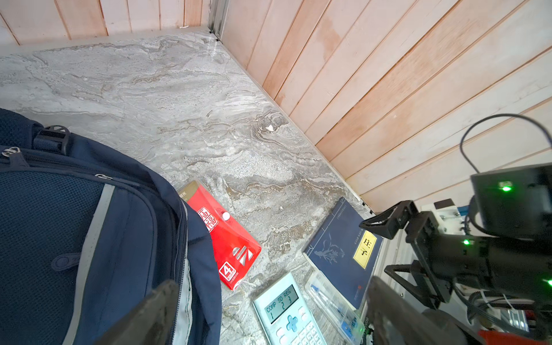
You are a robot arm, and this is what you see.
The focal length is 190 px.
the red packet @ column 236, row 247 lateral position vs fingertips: 0.053 m left
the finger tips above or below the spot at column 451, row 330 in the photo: above
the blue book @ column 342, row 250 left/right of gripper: right
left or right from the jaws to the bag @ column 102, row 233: left
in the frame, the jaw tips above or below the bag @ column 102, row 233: below
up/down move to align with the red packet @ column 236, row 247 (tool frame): 0.152 m down
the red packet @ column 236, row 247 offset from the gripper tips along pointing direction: 0.176 m
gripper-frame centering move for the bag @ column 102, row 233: 0.183 m left, 0.059 m down
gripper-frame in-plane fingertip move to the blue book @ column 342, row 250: 0.154 m right, 0.223 m down
